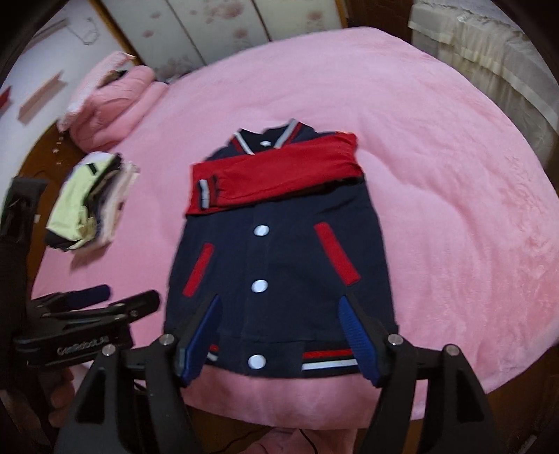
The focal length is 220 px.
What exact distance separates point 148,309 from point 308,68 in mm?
729

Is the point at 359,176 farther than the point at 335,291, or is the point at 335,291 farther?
the point at 359,176

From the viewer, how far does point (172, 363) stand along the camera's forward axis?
0.211ft

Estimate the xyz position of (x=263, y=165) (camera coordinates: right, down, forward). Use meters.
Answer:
(-0.026, -0.122, 0.336)

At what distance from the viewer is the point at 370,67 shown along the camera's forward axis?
428 millimetres

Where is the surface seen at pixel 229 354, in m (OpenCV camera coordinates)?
(-0.057, 0.130, 0.213)

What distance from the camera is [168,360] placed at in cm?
6.5

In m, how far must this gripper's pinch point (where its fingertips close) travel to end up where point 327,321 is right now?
0.112

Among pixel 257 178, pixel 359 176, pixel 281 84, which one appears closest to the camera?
pixel 359 176

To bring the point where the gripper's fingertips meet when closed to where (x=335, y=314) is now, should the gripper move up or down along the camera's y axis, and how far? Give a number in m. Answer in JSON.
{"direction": "down", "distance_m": 0.044}

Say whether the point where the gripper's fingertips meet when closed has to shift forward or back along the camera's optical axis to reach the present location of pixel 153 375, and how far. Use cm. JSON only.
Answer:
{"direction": "back", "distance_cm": 7.5}

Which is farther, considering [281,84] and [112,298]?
[281,84]

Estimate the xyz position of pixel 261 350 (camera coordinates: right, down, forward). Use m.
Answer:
(-0.020, 0.117, 0.204)

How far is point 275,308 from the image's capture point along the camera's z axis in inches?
8.93

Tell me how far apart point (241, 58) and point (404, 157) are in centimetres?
114.2

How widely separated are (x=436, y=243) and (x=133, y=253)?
52.5 cm

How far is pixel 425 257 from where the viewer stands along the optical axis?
20.7 cm

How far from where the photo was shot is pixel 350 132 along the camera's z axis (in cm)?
31.9

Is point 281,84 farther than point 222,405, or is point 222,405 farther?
point 281,84

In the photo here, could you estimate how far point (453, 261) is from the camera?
191 millimetres

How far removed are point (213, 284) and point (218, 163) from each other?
0.225m

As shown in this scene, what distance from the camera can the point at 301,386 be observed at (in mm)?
191

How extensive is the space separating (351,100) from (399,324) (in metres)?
0.428

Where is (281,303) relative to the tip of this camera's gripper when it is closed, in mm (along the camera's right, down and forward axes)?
(1, 34, 101)

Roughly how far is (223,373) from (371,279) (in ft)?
0.686

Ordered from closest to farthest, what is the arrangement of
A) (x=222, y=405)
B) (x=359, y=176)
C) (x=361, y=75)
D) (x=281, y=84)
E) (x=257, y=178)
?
(x=222, y=405) < (x=359, y=176) < (x=257, y=178) < (x=361, y=75) < (x=281, y=84)

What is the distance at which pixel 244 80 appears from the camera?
61.9 cm
